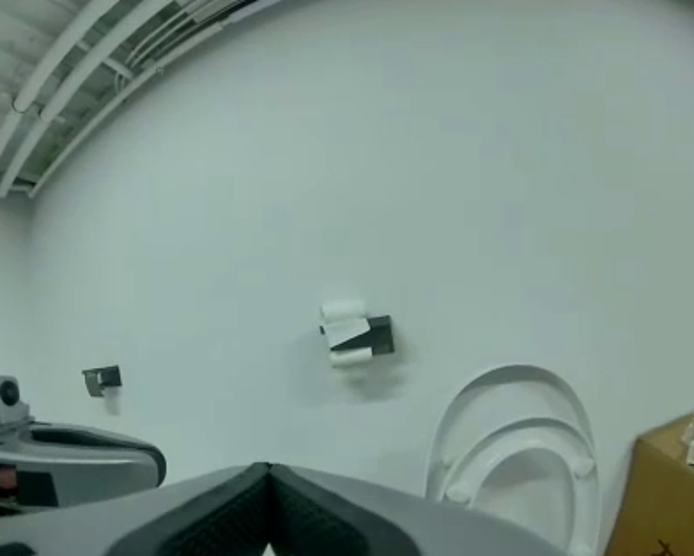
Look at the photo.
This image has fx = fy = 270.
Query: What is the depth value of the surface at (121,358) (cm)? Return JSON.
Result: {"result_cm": 83.7}
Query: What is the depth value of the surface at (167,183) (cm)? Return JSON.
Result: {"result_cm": 91.7}
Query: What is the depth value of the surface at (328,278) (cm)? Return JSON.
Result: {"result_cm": 75.6}
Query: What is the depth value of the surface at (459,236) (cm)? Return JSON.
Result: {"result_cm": 72.2}
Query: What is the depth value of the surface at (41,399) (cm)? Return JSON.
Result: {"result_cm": 91.6}
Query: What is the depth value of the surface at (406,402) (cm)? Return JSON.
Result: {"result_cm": 67.3}
